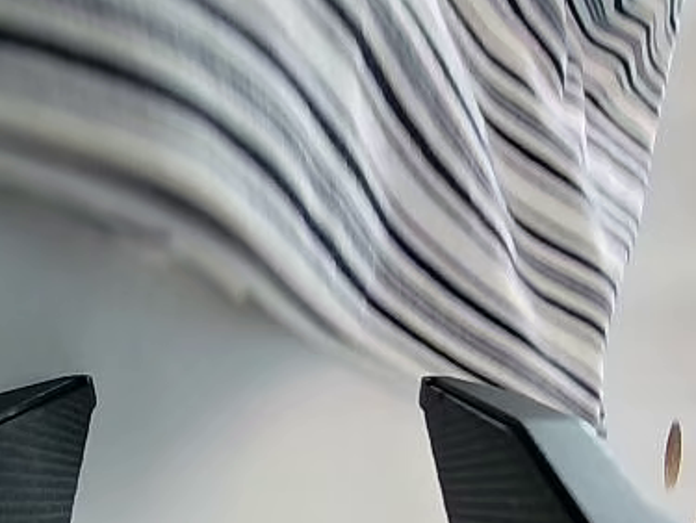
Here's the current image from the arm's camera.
<question>Okay, the surface at (505, 167) versus the surface at (602, 321): which one's closer to the camera?</question>
<answer>The surface at (505, 167)</answer>
<question>Figure out whether the surface at (453, 145) or the surface at (550, 357) is nearer the camera.</question>
<answer>The surface at (453, 145)</answer>
<question>Camera-to-surface at (392, 299) range?</question>
<answer>13.1 cm</answer>
<question>What's the distance to the surface at (151, 405) from the camera position?</question>
<answer>10.2 cm</answer>
<question>Say the depth of the surface at (153, 312).</question>
<answer>10.2 cm</answer>
<question>Estimate how far the surface at (153, 312) lies from the surface at (550, 357) in the physical scene.</question>
<answer>12.0 cm</answer>
